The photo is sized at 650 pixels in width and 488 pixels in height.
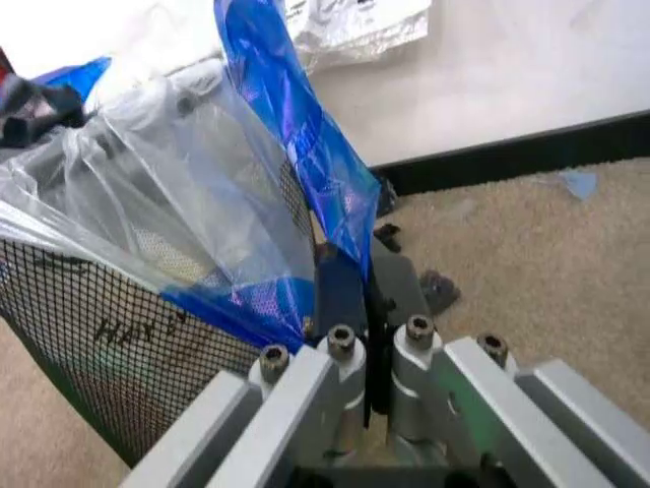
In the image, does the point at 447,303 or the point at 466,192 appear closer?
the point at 447,303

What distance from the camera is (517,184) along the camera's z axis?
51.4 cm

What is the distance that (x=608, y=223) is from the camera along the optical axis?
408 millimetres

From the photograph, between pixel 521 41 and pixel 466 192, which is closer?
pixel 521 41

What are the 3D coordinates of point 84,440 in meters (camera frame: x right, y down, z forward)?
(-0.323, 0.199, 0.437)

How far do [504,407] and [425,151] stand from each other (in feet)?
1.734

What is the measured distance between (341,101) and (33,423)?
2.018 ft

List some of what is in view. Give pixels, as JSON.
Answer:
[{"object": "black wire-mesh trash bin", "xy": [96, 337]}]

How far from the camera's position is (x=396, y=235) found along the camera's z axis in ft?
1.737

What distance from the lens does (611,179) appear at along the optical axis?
1.488ft

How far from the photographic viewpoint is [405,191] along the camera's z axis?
0.589 m

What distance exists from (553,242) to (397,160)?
0.253m

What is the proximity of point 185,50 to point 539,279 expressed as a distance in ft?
2.067

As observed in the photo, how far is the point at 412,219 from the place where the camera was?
0.544m

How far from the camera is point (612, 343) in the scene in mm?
314

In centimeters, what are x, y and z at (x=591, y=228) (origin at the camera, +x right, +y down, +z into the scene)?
(34.0, -1.5, 41.2)

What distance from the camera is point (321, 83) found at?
55.0 centimetres

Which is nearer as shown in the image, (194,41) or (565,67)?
(565,67)
